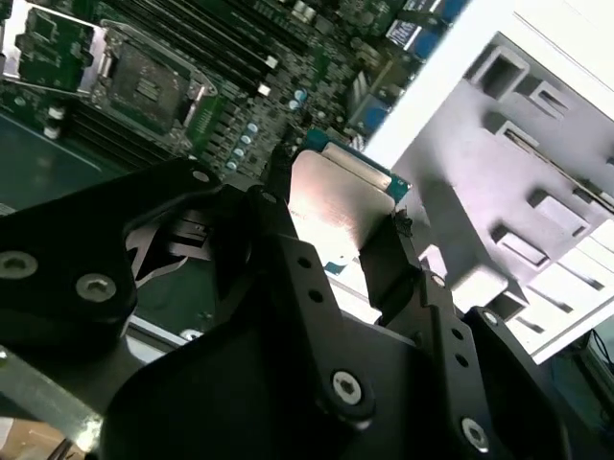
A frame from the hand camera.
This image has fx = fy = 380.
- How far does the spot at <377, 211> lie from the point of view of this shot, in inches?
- About 5.8in
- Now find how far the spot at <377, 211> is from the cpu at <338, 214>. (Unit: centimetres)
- About 1.5cm
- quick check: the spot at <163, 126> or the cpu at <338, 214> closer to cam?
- The cpu at <338, 214>
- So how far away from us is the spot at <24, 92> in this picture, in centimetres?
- About 33.4cm
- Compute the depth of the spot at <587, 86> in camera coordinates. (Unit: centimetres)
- About 30.8cm
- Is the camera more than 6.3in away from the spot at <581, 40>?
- Yes
